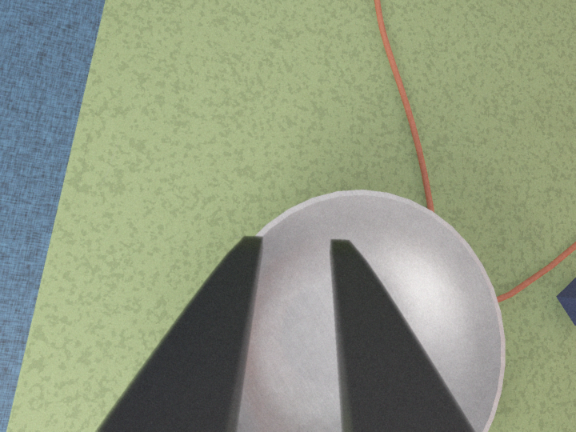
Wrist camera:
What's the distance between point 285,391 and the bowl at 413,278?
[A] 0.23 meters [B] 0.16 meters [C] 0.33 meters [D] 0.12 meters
D
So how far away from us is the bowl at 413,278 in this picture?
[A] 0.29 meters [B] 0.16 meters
A
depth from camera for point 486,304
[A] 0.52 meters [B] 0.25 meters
B
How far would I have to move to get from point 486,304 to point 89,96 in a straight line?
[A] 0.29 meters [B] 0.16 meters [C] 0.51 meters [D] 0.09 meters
A
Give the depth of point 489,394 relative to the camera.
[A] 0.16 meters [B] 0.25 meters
B
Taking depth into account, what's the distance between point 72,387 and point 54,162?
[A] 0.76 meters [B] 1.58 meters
A
